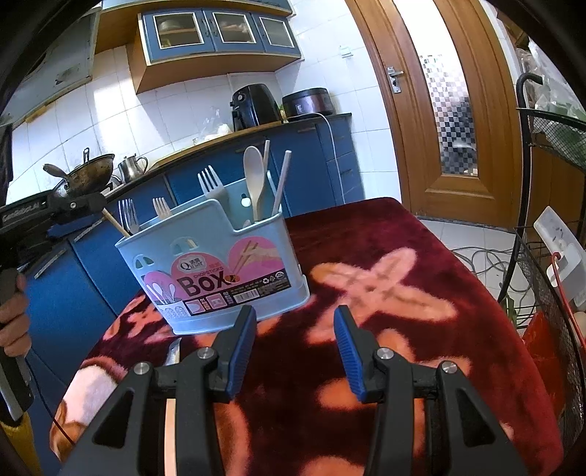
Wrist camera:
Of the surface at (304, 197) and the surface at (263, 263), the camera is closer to the surface at (263, 263).
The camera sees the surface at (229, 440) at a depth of 0.118m.
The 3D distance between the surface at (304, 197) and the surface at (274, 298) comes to 0.942m.
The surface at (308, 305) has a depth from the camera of 0.239m.
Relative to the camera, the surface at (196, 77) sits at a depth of 0.963m.
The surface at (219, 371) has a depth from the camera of 0.071m.
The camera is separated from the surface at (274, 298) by 0.236m.
